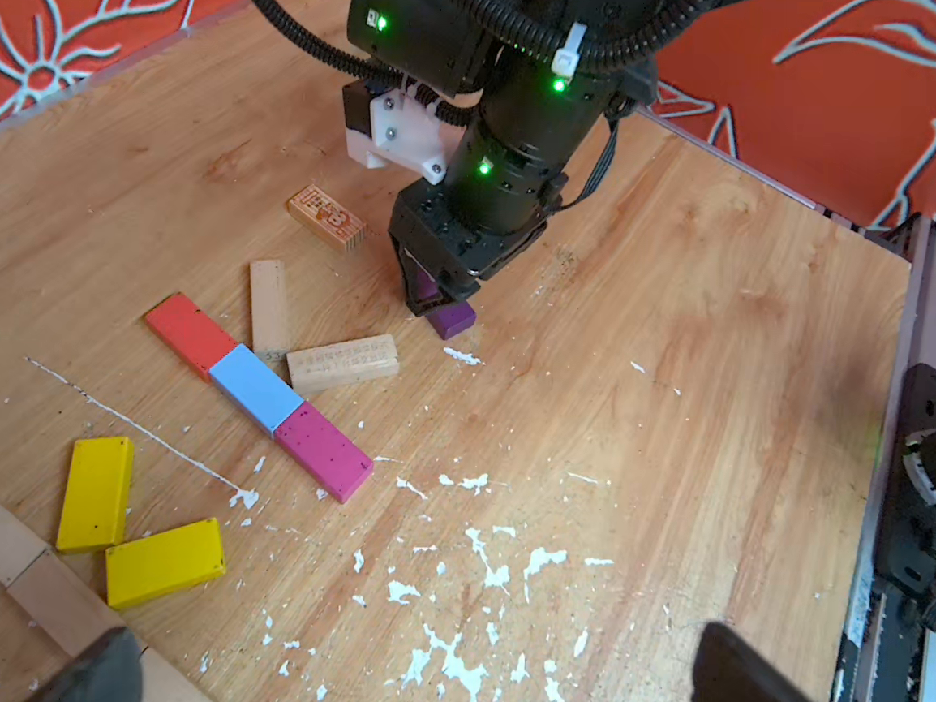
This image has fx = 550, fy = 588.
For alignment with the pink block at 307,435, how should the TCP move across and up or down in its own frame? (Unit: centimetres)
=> 6.9 cm left; 11.6 cm down
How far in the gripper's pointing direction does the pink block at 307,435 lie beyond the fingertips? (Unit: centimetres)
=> Approx. 22.1 cm
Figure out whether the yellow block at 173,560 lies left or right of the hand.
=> Left
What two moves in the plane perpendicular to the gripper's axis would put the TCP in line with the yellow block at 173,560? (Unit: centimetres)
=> 13.4 cm left; 14.7 cm down
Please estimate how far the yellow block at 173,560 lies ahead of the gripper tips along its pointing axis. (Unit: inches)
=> Approx. 6.1 in
